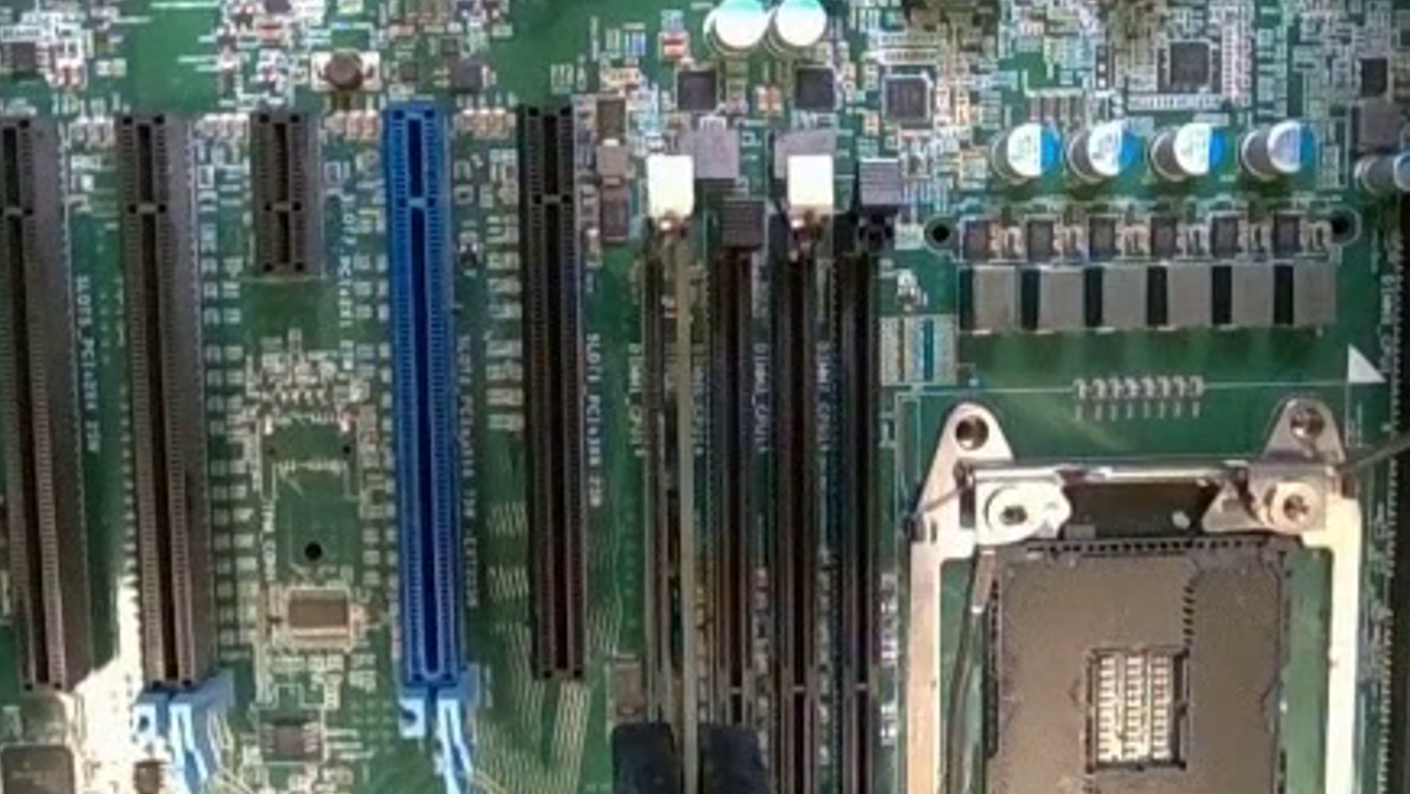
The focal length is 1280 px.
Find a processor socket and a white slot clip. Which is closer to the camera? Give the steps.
Processor socket: at (1139, 688), depth ≈ 21.3 cm
White slot clip: at (669, 186), depth ≈ 18.9 cm
Comparison: 18.9 < 21.3
Closer to the camera: white slot clip
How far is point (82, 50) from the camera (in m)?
0.202
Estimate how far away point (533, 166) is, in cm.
19.8
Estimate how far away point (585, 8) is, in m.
0.203
